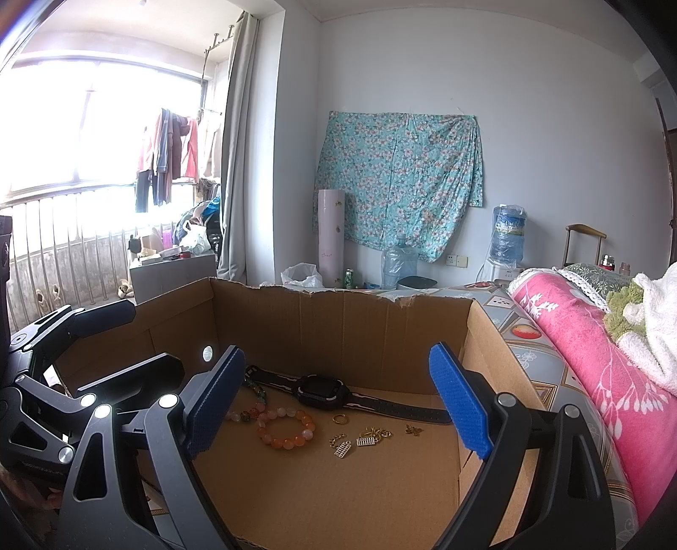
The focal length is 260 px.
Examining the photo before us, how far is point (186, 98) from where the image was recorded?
2108 mm

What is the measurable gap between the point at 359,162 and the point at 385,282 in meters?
0.983

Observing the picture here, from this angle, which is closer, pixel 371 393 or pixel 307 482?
pixel 307 482

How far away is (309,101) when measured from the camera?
1.810 meters

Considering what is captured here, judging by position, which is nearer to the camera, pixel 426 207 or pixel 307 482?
pixel 307 482

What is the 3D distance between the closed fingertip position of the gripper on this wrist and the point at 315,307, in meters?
0.134

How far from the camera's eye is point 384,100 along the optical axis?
1.718 meters

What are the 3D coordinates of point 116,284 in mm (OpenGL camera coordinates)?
(-2112, -48, -1864)

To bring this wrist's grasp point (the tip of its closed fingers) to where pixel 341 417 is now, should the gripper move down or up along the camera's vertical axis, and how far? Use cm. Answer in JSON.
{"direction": "down", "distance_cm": 9.5}

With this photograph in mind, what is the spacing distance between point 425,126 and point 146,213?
8.598 feet

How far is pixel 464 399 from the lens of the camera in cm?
7.4

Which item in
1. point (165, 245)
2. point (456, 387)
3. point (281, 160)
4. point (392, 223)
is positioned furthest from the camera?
point (392, 223)

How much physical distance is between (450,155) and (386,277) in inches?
42.10

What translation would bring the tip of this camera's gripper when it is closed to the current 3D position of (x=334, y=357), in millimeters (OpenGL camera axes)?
(-2, -46, -139)

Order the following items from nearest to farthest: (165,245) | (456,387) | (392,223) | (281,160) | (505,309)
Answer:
(456,387)
(505,309)
(165,245)
(281,160)
(392,223)

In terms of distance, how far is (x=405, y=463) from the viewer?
0.165 metres

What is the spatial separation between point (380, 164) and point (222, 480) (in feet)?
6.835

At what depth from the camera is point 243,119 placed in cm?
156.4

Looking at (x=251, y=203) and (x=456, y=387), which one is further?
(x=251, y=203)

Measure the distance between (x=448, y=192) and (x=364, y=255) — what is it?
2.789ft

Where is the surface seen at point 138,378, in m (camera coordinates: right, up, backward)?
(-0.081, -0.041, -0.079)

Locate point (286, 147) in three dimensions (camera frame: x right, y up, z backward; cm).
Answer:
(-35.3, 96.5, -170.1)

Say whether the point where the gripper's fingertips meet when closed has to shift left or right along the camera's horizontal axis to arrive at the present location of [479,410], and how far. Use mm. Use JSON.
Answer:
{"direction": "right", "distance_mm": 43}

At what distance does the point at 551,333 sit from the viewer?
354 millimetres

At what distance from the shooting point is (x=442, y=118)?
1586 mm

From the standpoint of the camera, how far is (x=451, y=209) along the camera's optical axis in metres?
1.755

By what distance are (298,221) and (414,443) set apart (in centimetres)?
193.9
